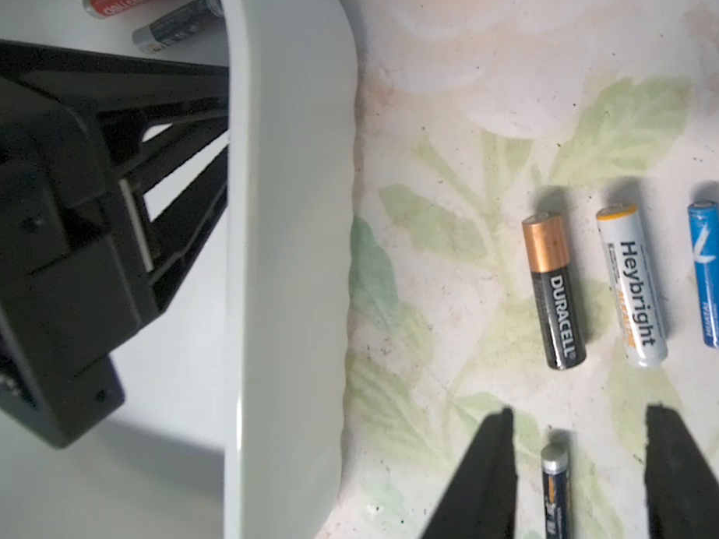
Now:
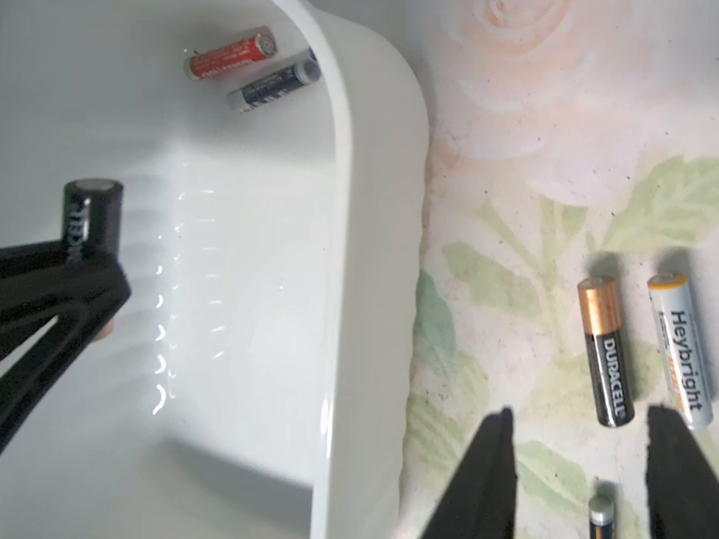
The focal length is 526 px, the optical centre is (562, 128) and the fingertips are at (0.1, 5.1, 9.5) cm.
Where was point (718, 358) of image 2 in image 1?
[672, 292]
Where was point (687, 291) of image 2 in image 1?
[638, 222]
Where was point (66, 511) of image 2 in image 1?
out of view
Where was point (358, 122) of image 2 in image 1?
[259, 41]
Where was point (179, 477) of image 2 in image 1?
[93, 448]
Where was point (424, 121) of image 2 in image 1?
[351, 52]
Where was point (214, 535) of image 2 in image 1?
[133, 513]
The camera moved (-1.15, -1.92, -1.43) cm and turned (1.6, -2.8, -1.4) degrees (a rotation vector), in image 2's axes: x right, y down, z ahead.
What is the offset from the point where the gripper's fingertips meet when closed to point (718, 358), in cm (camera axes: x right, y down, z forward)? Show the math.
In image 1: (672, 292)
Lens distortion: small, but non-square pixels can throw off triangulation
Depth by eye ≈ 18.9 cm
Right of the camera ≈ 5.6 cm
Down from the camera ≈ 7.7 cm
Offset = (right, down, depth) - fingertips = (5.6, 7.7, 18.9) - (0.1, 5.1, 9.5) = (5.5, 2.6, 9.4) cm
Between the fingers? no
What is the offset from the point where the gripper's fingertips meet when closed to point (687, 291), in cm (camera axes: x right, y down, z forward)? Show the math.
In image 1: (638, 222)
Lens distortion: small, but non-square pixels can throw off triangulation
Depth by eye ≈ 18.1 cm
Right of the camera ≈ 4.3 cm
Down from the camera ≈ 5.2 cm
Offset = (right, down, depth) - fingertips = (4.3, 5.2, 18.1) - (0.1, 5.1, 9.5) = (4.2, 0.1, 8.6) cm
Between the fingers? no
